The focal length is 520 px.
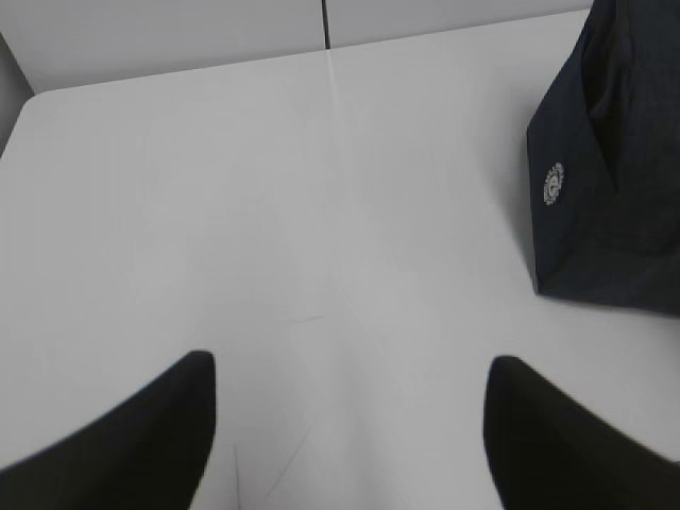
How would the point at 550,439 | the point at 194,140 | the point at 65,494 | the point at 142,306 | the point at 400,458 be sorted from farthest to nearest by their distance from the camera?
the point at 194,140 > the point at 142,306 > the point at 400,458 > the point at 550,439 > the point at 65,494

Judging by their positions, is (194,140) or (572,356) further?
(194,140)

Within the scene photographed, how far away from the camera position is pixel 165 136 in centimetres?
56.5

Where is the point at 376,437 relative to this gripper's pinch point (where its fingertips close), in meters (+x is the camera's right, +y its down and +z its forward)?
(0.020, 0.091, 0.214)

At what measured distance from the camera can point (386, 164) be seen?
20.06 inches

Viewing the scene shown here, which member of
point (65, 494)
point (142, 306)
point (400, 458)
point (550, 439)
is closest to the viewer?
point (65, 494)

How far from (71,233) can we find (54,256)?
0.03 metres

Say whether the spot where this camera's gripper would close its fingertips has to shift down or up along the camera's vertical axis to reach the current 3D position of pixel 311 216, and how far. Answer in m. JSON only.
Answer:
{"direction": "up", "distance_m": 0.055}

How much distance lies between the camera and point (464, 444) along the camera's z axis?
1.071 feet

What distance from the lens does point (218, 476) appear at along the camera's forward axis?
0.33 meters

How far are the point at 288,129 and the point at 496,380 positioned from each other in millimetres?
479

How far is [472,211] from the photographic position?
18.06 inches

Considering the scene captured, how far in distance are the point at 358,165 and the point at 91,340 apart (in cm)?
27.8

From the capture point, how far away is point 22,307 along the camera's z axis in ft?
1.39

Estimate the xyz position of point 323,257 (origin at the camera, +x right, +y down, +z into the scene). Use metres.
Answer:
(-0.014, 0.017, 0.436)

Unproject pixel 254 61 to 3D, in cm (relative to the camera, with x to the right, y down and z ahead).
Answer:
(-10.7, -22.0, 65.3)

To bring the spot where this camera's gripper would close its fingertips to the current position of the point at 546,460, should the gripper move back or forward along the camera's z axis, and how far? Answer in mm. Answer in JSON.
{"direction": "back", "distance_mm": 31}

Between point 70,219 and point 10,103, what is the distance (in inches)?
10.07

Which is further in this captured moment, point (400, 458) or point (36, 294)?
point (36, 294)

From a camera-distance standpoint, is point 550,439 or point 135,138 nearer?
point 550,439

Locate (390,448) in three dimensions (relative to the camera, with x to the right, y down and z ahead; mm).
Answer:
(31, 132, 328)

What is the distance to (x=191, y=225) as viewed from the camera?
0.47 meters

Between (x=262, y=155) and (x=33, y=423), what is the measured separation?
0.30 meters

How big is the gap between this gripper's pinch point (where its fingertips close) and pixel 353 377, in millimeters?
250

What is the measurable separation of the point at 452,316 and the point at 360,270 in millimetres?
82

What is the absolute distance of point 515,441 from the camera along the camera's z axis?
3.98 inches

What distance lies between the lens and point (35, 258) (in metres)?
0.46
